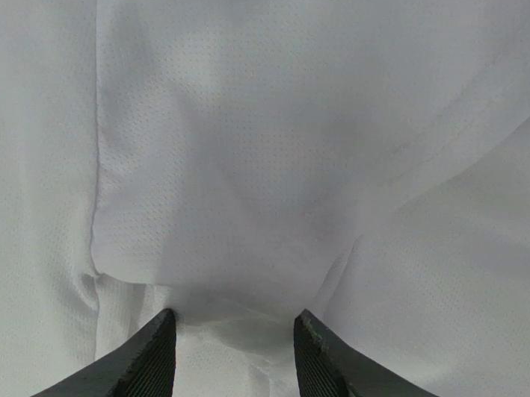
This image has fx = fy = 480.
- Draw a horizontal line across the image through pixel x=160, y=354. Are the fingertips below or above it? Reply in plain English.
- The fingertips appear above pixel x=160, y=354 in the image.
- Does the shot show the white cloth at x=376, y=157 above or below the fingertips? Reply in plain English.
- In the shot, the white cloth at x=376, y=157 is above the fingertips.
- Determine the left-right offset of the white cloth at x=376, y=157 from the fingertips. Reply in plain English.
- 4.1 centimeters right, more or less.
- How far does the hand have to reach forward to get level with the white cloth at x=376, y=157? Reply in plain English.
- The white cloth at x=376, y=157: 3.1 centimeters.
